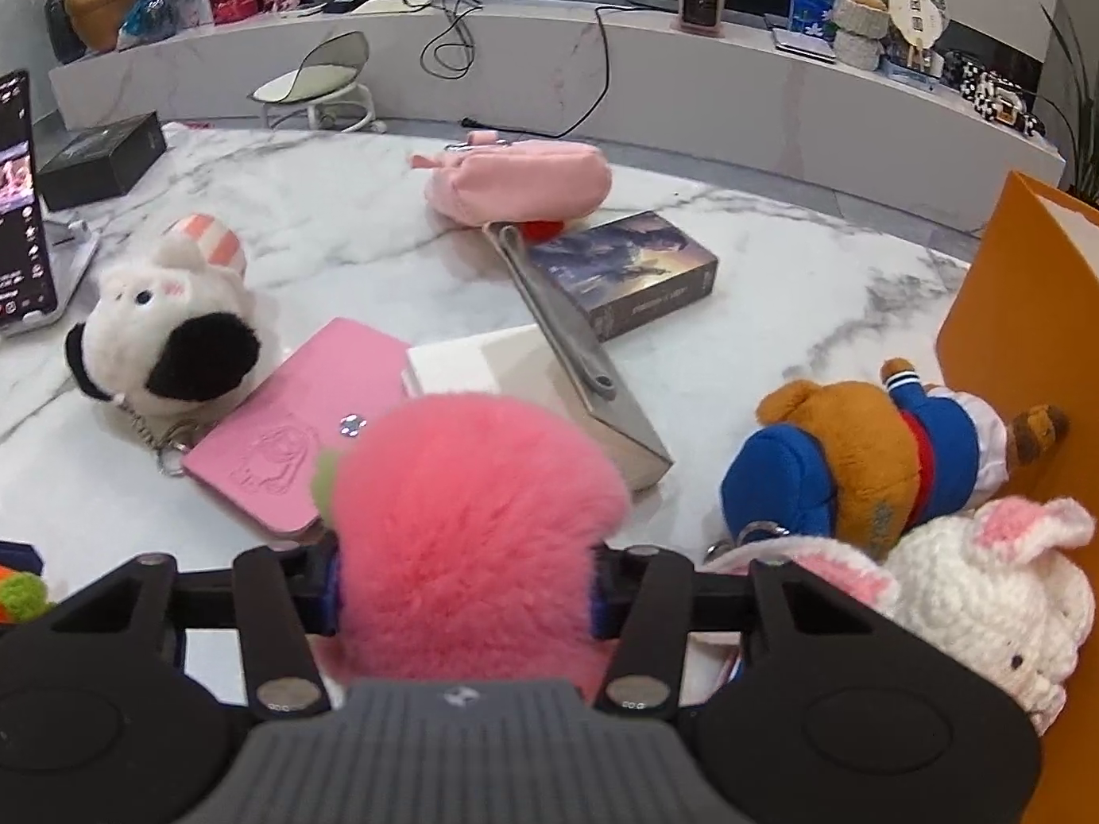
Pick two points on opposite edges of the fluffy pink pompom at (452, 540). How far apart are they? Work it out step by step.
Real size ~ 4.9 cm
Opposite edges: (335, 531), (596, 551)
Size in the image = sqrt((596 - 335)**2 + (551 - 531)**2) = 262 px
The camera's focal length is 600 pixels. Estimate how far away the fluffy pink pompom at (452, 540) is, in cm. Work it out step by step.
Distance from the camera = focal length * real size / size in the image = 600 * 4.9 / 262 = 11.2 cm
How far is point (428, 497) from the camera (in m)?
0.104
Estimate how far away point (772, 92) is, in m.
1.094
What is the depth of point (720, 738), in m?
0.048
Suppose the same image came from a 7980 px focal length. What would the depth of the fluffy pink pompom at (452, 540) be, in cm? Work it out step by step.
Distance from the camera = focal length * real size / size in the image = 7980 * 4.9 / 262 = 149.2 cm
